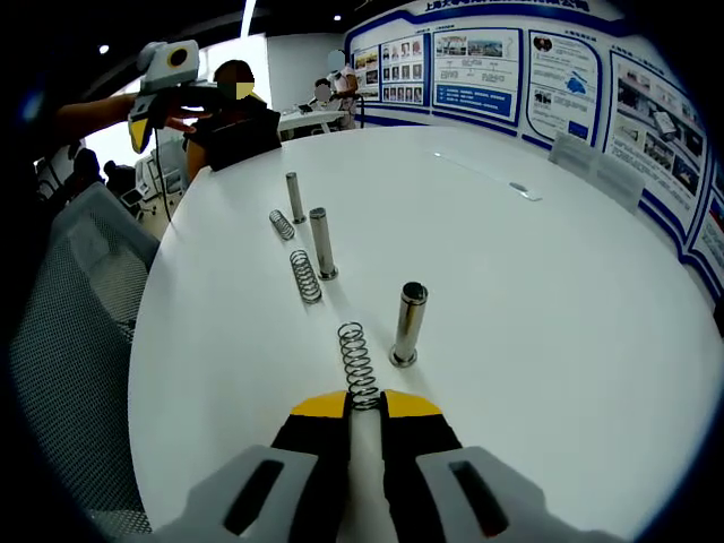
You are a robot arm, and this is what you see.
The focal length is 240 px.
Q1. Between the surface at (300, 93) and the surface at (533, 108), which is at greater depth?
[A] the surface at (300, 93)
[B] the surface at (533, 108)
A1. A

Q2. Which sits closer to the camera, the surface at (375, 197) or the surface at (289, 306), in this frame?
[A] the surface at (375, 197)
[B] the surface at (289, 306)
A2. B

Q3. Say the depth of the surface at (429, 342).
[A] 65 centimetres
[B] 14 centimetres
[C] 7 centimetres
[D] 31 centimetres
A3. B

